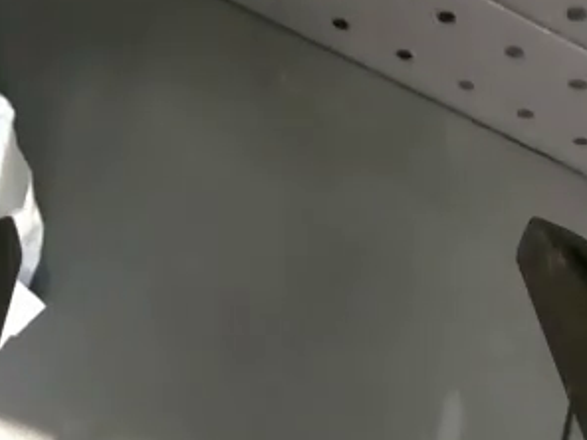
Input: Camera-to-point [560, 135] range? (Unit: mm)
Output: 220
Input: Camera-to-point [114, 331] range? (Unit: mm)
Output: 185
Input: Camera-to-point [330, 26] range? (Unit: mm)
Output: 205
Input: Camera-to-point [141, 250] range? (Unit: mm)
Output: 192
